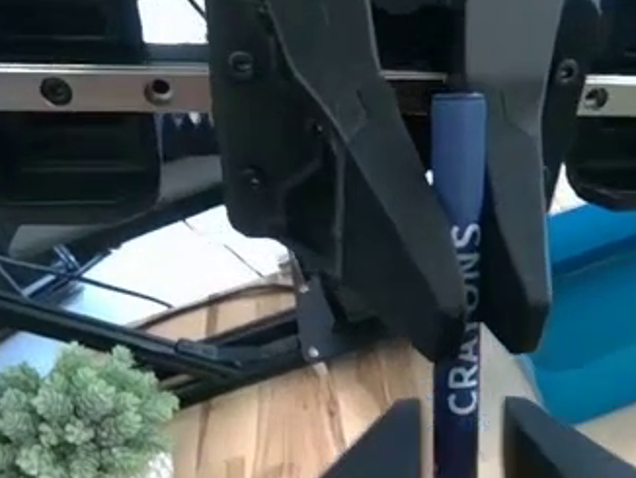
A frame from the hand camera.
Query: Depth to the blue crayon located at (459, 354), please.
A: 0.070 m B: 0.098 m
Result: B
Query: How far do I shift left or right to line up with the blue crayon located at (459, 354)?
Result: 0.003 m left
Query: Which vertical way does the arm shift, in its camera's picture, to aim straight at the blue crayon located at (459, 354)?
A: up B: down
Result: A
